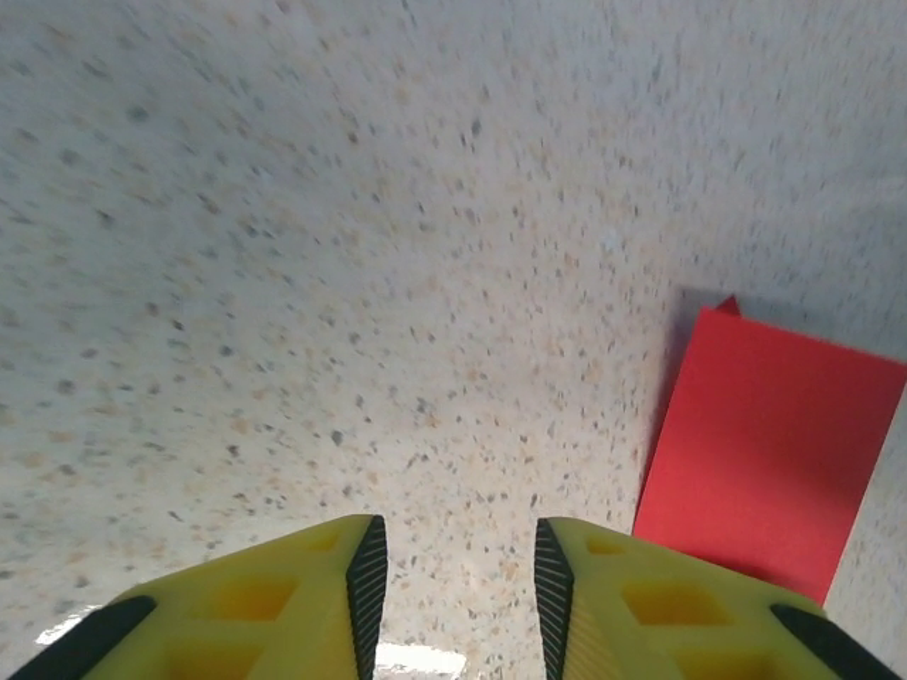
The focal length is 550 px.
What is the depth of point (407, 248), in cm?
16.7
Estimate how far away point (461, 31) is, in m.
0.173
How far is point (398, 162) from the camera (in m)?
0.165
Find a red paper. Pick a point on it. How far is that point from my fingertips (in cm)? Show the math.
Where the fingertips would meet: at (461, 541), depth ≈ 9.3 cm
Red paper: at (780, 417), depth ≈ 20.8 cm
Ahead = object depth − fingertip depth = 20.8 − 9.3 = 11.5 cm
Right of the fingertips ≈ 12.3 cm
Down from the fingertips ≈ -0.5 cm
Total distance = √(ahead² + right² + down²) = √(11.5² + 12.3² + (-0.5)²) = 16.8 cm
